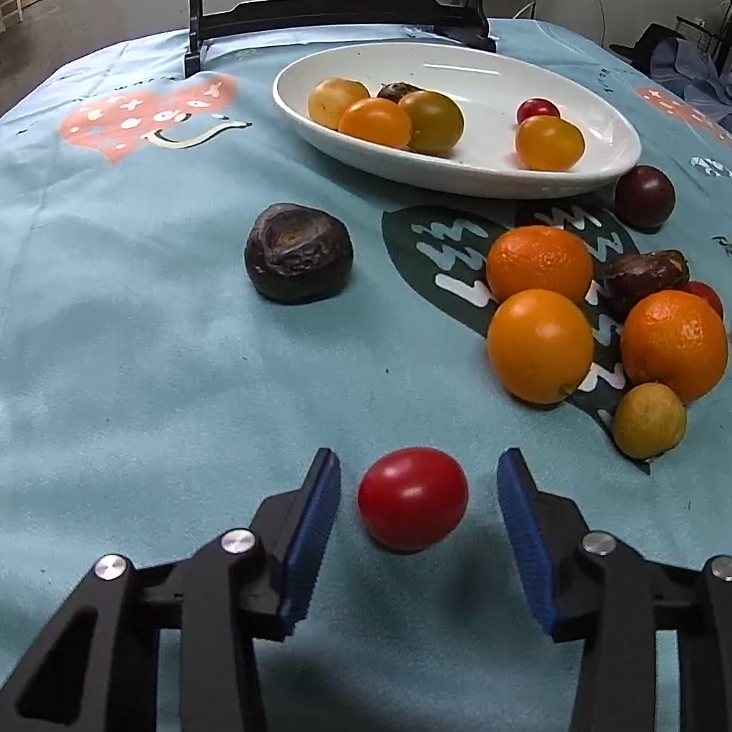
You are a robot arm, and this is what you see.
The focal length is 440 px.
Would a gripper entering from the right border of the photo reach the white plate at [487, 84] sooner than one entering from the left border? yes
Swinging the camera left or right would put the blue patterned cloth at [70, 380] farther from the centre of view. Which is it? right
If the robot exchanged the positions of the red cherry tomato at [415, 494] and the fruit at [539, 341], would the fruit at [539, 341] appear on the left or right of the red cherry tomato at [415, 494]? left
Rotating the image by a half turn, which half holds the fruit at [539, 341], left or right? left
